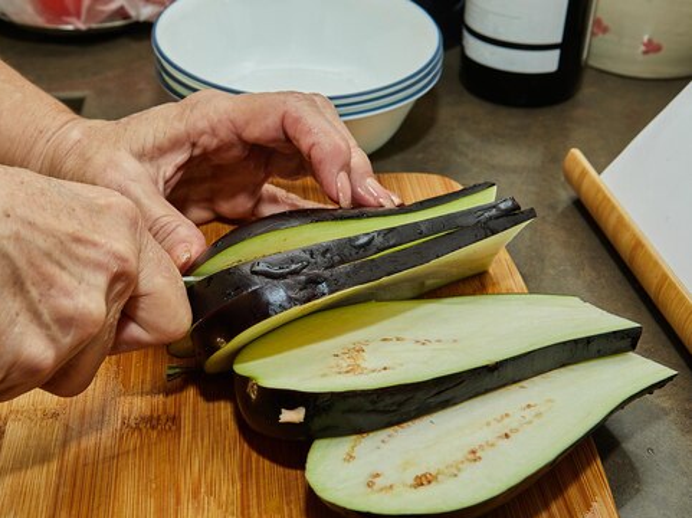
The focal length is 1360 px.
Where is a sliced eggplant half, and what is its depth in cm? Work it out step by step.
Pixel: (412, 357)
Edges: (236, 392), (639, 325)
Size in pixels = sqrt((639 - 236)**2 + (392 - 325)**2) = 409 px
Real size ~ 18.5 cm
Distance = focal length * real size / size in pixels = 1360 * 18.5 / 409 = 61.5 cm
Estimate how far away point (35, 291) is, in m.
0.540
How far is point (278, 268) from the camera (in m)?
0.622
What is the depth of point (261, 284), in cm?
61.8
